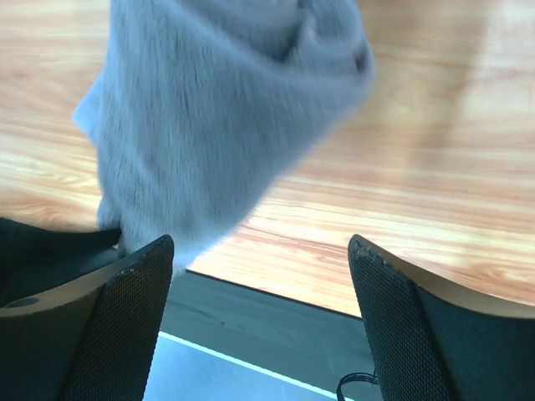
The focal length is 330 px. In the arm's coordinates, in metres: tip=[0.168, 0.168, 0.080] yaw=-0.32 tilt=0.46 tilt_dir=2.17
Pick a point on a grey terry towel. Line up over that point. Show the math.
Grey terry towel: at (214, 92)
Spot straight below the gripper: (302, 174)
Gap right in the picture ≈ -0.046 m
Gap up in the picture ≈ 0.051 m
Picture right, in the arm's axes = (cos(yaw), sin(yaw)) = (cos(-0.32), sin(-0.32)) = (0.949, -0.315)
Picture up, in the arm's axes = (-sin(yaw), cos(yaw)) = (0.315, 0.949)
Move = gap right · picture right + gap up · picture up = -0.046 · (0.949, -0.315) + 0.051 · (0.315, 0.949) = (-0.028, 0.063) m
Target = tip + move = (0.168, 0.168) + (-0.028, 0.063) = (0.140, 0.231) m
Length of the move = √((-0.028)² + 0.063²) = 0.069 m
Already lined up (within 0.02 m)? 0.069 ≥ 0.02, so no
